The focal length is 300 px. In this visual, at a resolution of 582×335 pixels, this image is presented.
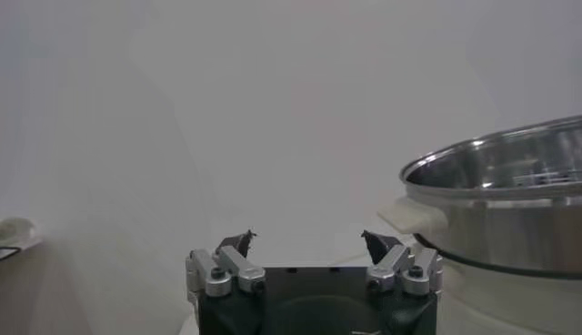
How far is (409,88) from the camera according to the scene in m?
0.628

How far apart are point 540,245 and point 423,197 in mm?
104

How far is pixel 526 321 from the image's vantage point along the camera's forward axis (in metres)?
0.258

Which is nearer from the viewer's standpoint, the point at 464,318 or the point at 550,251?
the point at 550,251

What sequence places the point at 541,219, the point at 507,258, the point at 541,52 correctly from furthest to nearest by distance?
the point at 541,52
the point at 507,258
the point at 541,219

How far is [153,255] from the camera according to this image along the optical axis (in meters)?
0.633

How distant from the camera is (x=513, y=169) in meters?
0.416

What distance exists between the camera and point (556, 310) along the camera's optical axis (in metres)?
0.237

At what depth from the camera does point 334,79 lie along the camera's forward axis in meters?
0.609

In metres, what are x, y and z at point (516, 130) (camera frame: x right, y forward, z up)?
(0.320, 0.424, 0.054)

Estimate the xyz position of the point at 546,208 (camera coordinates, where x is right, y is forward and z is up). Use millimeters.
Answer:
(192, 224, -30)

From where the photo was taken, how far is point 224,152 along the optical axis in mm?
609

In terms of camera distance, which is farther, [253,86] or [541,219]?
[253,86]

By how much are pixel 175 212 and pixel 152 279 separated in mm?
161

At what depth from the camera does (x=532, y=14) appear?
628 millimetres

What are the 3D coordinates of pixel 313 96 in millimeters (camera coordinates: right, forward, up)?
(42, 610, 148)

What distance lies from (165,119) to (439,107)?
571 mm

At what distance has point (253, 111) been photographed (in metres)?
0.601

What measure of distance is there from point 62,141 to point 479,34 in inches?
34.36

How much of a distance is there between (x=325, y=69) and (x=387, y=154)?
0.223 meters

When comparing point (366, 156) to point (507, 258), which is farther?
point (366, 156)

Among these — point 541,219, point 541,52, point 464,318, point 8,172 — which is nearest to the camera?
point 541,219

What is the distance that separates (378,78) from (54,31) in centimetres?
62.1
